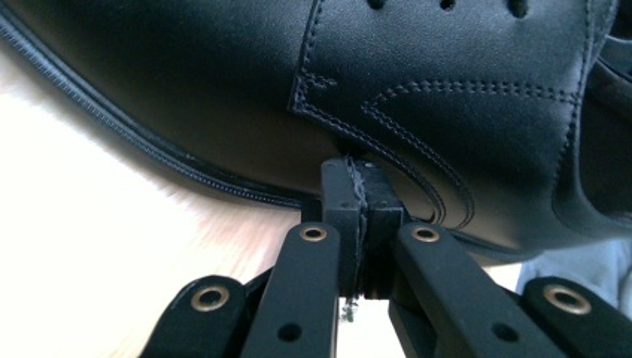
From where the picture was taken, point [368, 243] is about 8.3 cm away.
Relative to the camera, point [318, 115] sits at a depth of 9.7 cm.
The estimated depth of point [49, 66] from the camera is 9.4 cm.
The estimated depth of point [391, 224] from the camera is 8.0 cm.
The estimated distance from point [368, 243] to point [49, 66] is 10.5 cm.
Point [152, 20] lies at roughly 10.2 cm from the camera.
The scene depth at point [91, 228] is 10.7 cm.
